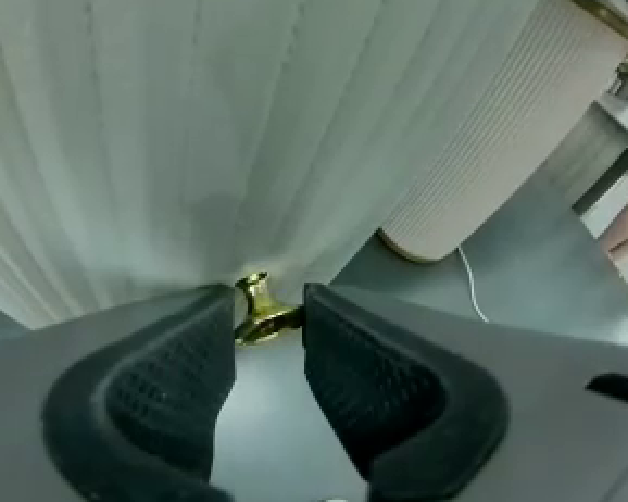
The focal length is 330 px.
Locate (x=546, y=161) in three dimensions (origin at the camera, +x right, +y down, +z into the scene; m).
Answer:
(1.215, -0.370, 1.523)

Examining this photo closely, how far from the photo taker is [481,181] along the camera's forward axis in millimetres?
707

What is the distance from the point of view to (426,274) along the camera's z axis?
95.4 cm

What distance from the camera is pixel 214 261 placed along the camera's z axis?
0.104m

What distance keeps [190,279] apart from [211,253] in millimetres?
12

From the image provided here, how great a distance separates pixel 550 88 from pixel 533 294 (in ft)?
2.545

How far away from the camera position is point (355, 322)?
0.087 meters

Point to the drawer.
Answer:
[161,55]

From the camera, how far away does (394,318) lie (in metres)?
0.085

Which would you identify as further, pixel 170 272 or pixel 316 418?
pixel 316 418

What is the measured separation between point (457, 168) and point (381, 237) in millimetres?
305

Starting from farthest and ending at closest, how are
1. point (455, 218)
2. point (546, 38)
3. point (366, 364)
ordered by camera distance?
point (455, 218) → point (546, 38) → point (366, 364)

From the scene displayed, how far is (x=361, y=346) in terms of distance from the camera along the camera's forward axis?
85 millimetres

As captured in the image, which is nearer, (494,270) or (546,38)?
(546,38)

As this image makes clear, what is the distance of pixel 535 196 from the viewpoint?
139.8 cm

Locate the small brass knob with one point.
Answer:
(261, 307)

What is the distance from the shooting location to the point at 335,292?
0.103 meters

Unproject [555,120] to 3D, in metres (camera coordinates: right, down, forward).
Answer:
(0.502, -0.223, 0.571)

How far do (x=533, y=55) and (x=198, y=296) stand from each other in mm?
682
